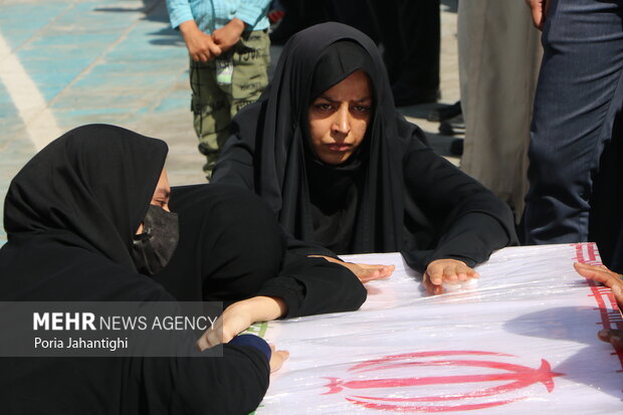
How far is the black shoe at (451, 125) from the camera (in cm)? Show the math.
Edges: (438, 127), (465, 127)
Actual size across the line of sight ≈ 15.5 cm
Apparent size = 465 - 438 = 27 px
Focal length ≈ 1960 px
Depth = focal length × actual size / apparent size = 1960 × 15.5 / 27 = 1125.2 cm
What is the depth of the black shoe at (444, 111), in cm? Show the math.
Edges: (426, 119), (461, 106)
Actual size across the line of sight ≈ 22.3 cm
Apparent size = √((461 - 426)² + (119 - 106)²) = 37 px
Depth = focal length × actual size / apparent size = 1960 × 22.3 / 37 = 1181.3 cm
